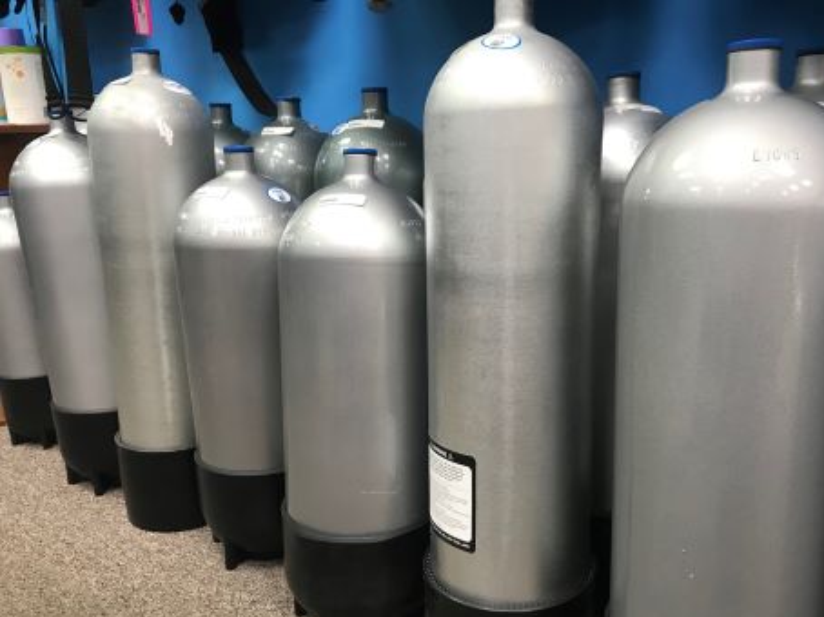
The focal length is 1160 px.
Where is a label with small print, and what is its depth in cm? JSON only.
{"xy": [452, 496], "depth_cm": 132.6}
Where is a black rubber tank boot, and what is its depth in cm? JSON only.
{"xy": [358, 585], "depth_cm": 145.9}
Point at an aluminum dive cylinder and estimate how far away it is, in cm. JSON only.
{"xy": [614, 169], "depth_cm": 139.9}
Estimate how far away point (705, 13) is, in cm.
153.4
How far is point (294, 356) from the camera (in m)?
1.440
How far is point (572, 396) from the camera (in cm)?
130.1
